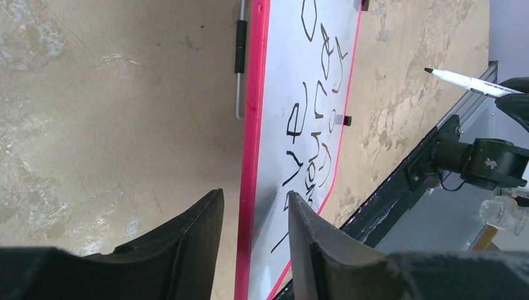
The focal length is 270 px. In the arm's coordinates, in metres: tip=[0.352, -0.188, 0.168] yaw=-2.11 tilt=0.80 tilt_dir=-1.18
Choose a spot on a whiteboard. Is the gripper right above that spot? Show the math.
Whiteboard: at (300, 72)
Spot straight below the gripper: (254, 196)
Gap right in the image ≈ 0.035 m
Gap up in the image ≈ 0.069 m
Image right, in the arm's axes = (cos(yaw), sin(yaw)) = (cos(-2.11), sin(-2.11)) = (-0.513, -0.858)
Image up, in the arm's axes = (-sin(yaw), cos(yaw)) = (0.858, -0.513)
Move = gap right · image right + gap up · image up = 0.035 · (-0.513, -0.858) + 0.069 · (0.858, -0.513) = (0.041, -0.065) m
Goal = tip + move = (0.352, -0.188) + (0.041, -0.065) = (0.393, -0.253) m
Length of the move = √(0.041² + (-0.065)²) = 0.077 m
Lined up (within 0.02 m)? 0.077 ≥ 0.02, so no
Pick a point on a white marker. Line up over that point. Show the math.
White marker: at (475, 84)
Spot straight below the gripper: (254, 196)
Gap right in the image ≈ 0.184 m
Gap up in the image ≈ 0.064 m
Image right, in the arm's axes = (cos(yaw), sin(yaw)) = (cos(-2.11), sin(-2.11)) = (-0.513, -0.858)
Image up, in the arm's axes = (-sin(yaw), cos(yaw)) = (0.858, -0.513)
Move = gap right · image right + gap up · image up = 0.184 · (-0.513, -0.858) + 0.064 · (0.858, -0.513) = (-0.039, -0.191) m
Goal = tip + move = (0.352, -0.188) + (-0.039, -0.191) = (0.313, -0.379) m
Length of the move = √((-0.039)² + (-0.191)²) = 0.195 m
Lined up before the move (within 0.02 m)? 0.195 ≥ 0.02, so no
